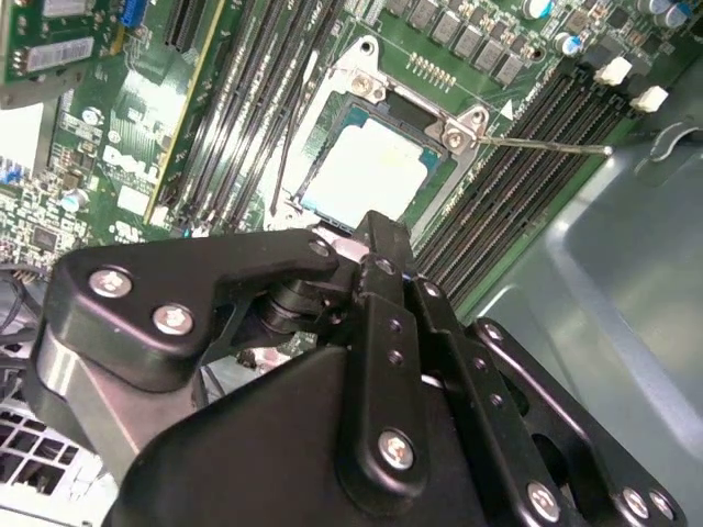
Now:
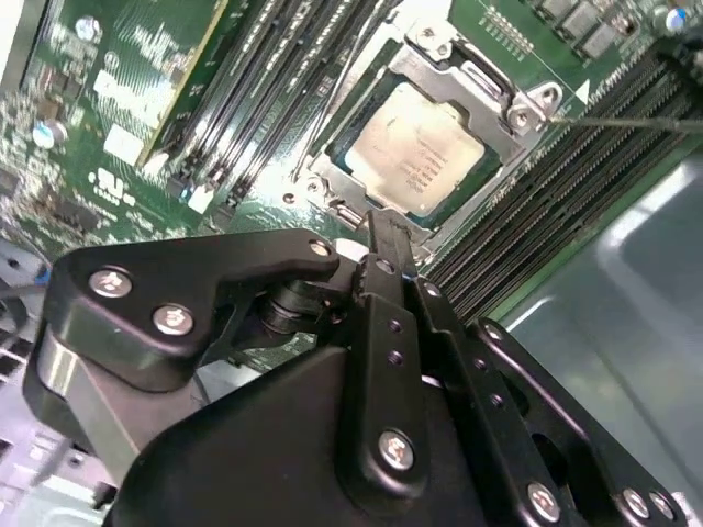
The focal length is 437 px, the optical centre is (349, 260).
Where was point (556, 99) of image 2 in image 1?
[484, 119]
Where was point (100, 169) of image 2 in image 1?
[117, 222]
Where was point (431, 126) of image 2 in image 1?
[381, 155]
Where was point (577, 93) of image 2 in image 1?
[502, 112]
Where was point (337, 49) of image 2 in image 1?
[291, 105]
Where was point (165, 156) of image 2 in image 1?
[165, 209]
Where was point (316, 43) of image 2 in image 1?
[273, 102]
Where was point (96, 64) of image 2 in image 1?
[102, 141]
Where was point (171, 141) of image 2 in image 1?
[168, 196]
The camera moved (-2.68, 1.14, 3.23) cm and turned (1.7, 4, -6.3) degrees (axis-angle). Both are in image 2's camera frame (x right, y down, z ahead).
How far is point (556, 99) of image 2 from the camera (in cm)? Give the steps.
In image 1: (484, 119)
Lens distortion: small
With the camera's turn undone = (484, 119) rotated by (-1.7, -4, 6.3) degrees = (464, 149)
Parallax in x = 464 − 556 = -92 px
Pixels from centre = 464 − 349 = 115 px
Depth = (focal length × move right − pixels from centre × move ahead) / parallax = (437 × (-2.68) − 115 × 3.23) / (-92) = (-1171.16 − 371.45) / (-92) = -1542.61 / (-92) = 16.8 cm
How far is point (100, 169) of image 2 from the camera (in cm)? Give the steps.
In image 1: (117, 222)
Lens distortion: small
With the camera's turn undone = (117, 222) rotated by (-1.7, -4, 6.3) degrees = (82, 206)
Parallax in y = 206 − 169 = 37 px
Pixels from centre = 206 − 260 = -54 px
Depth = (focal length × move down − pixels from centre × move ahead) / parallax = (437 × 1.14 − (-54) × 3.23) / 37 = (498.18 − (-174.42)) / 37 = 672.6 / 37 = 18.2 cm
